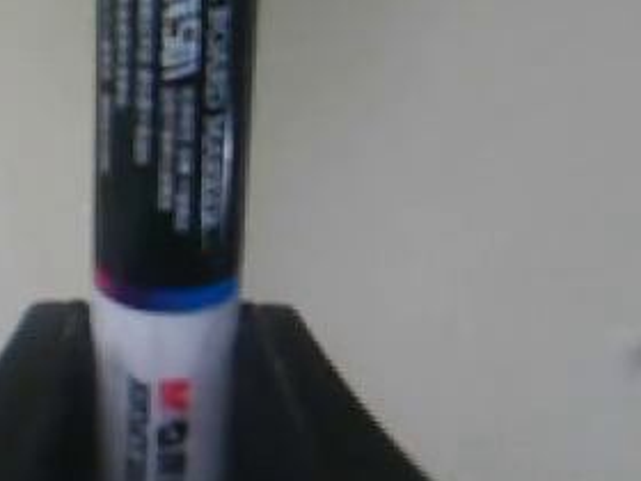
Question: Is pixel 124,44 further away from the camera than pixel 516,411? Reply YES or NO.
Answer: NO

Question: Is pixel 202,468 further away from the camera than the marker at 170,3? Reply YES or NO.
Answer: YES

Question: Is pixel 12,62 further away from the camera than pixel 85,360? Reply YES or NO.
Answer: YES

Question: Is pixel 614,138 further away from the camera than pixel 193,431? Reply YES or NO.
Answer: YES

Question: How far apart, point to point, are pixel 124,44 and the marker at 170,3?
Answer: They're about 0.005 m apart.

